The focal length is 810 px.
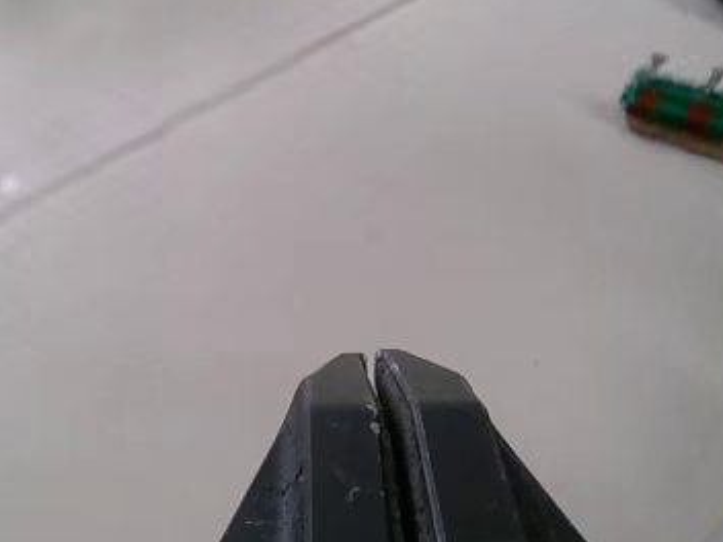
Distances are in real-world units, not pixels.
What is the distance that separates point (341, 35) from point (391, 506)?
0.271 metres

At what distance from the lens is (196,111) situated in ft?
0.894

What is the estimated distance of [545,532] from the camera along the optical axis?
0.067 meters

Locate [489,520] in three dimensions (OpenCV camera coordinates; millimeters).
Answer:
(10, 20, 65)

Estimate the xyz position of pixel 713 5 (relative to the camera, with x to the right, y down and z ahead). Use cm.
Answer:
(15.5, -11.8, 37.6)

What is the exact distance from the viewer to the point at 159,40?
0.295m

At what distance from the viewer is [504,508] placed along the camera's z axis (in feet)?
0.218

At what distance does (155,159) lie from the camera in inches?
10.02

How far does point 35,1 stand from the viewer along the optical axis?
0.981ft

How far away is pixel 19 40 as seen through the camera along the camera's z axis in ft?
0.931

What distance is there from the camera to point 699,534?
19.9 cm

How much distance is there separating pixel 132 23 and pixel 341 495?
0.891 ft

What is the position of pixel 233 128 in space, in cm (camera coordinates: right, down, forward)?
(-4.3, -4.7, 27.0)

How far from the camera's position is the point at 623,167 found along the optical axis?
0.289 meters
